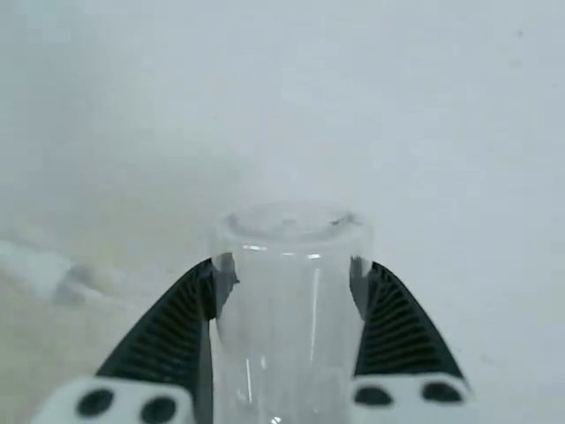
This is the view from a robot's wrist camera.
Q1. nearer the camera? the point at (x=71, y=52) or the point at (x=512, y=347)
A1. the point at (x=71, y=52)

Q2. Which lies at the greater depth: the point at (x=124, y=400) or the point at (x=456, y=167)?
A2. the point at (x=456, y=167)

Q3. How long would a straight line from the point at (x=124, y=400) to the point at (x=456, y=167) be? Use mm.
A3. ~144 millimetres

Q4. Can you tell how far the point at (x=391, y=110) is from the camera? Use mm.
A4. ~158 millimetres

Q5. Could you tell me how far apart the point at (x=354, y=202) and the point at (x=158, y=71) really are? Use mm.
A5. ~96 millimetres

